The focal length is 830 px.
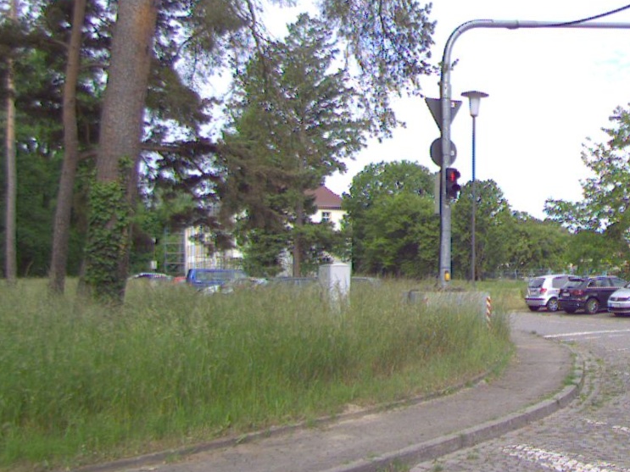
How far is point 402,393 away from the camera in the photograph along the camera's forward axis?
937cm

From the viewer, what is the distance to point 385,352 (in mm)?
10210

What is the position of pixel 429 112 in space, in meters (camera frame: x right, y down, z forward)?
(2.33, -2.43, 17.11)

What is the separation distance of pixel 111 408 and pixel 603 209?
109 ft

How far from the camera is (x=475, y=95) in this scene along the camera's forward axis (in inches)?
737

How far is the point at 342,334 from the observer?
32.3ft

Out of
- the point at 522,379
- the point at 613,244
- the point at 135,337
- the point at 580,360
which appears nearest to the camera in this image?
the point at 135,337

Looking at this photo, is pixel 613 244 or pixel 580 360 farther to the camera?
pixel 613 244

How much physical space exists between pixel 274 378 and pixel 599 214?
31382mm

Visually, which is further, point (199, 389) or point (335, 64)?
point (335, 64)

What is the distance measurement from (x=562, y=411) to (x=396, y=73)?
22.2ft

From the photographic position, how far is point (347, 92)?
38.4 feet

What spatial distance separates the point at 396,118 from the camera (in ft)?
44.7

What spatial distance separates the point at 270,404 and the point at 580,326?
14527mm

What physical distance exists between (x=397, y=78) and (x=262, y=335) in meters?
6.12

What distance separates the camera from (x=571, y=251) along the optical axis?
127 ft

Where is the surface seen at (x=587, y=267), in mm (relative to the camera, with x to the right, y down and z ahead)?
(12230, 1340, 36414)

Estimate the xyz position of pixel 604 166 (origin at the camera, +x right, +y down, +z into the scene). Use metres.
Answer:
(13.38, -3.18, 37.33)

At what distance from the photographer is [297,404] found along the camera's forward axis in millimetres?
8309

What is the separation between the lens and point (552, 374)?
11.2 meters

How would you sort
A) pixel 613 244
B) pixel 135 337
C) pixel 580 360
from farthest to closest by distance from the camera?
pixel 613 244 > pixel 580 360 > pixel 135 337

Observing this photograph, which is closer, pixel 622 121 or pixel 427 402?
pixel 427 402

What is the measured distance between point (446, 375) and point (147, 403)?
427 cm
